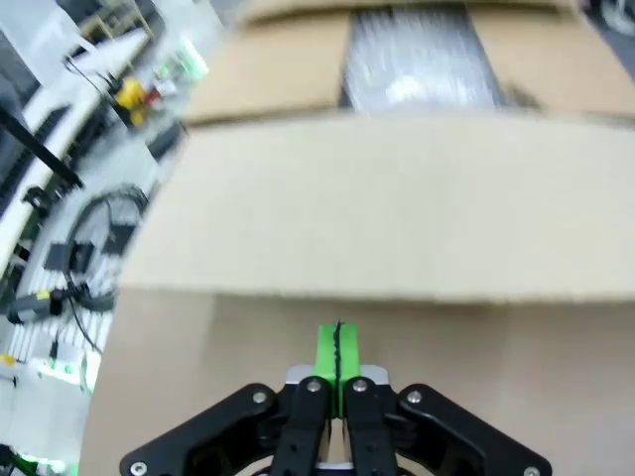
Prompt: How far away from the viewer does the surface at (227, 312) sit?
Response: About 28.5 centimeters.

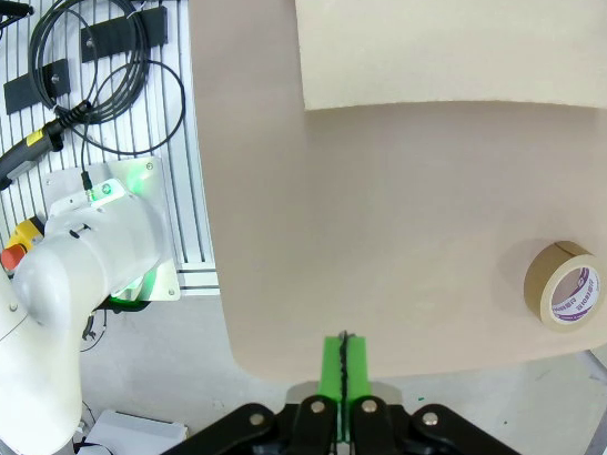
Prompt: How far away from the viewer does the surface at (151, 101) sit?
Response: About 55.5 centimeters.

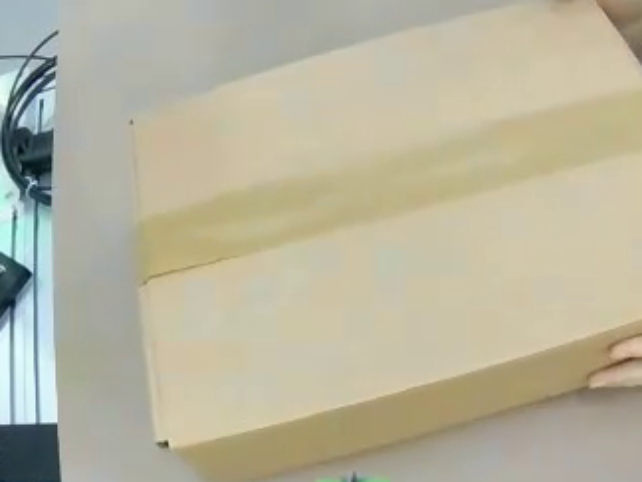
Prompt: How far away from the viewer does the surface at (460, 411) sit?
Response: About 42.2 centimeters.

